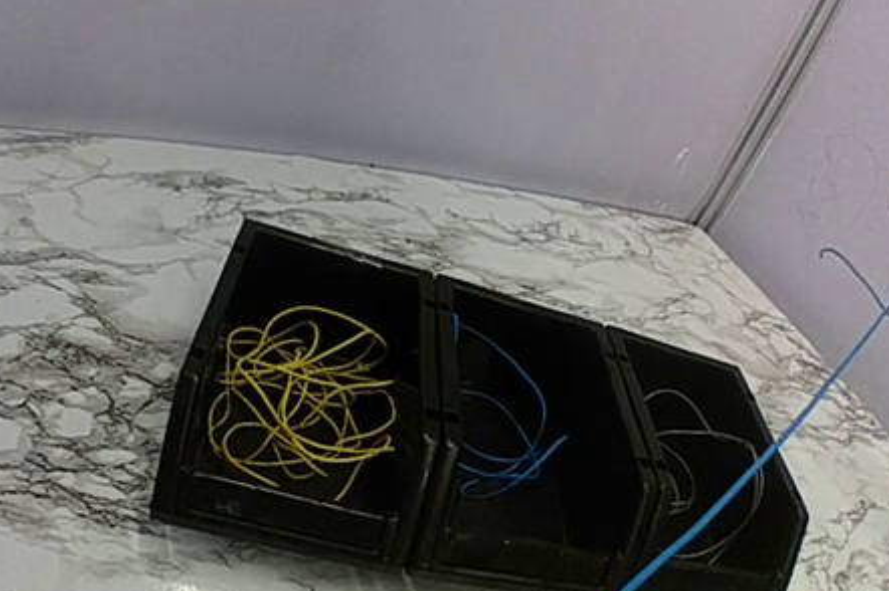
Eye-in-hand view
The black tray at x=278, y=270: how wide?
Approximately 12.0 cm
What's the z-distance of the black tray at x=278, y=270 from the camera?
Approximately 40.1 cm
